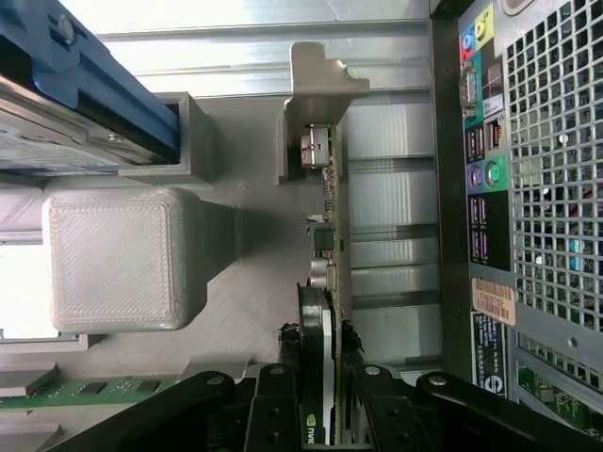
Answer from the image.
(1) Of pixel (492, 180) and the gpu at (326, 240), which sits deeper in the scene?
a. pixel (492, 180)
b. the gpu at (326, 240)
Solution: a
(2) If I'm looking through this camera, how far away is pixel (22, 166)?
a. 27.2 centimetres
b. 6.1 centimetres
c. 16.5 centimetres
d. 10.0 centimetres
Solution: c
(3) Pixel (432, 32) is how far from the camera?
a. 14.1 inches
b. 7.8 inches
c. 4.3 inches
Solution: b
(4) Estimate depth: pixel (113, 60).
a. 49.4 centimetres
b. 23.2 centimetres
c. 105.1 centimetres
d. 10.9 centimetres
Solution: d
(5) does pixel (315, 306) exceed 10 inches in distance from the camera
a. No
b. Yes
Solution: a
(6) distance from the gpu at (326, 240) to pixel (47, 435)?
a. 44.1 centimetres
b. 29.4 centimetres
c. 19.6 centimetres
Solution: c
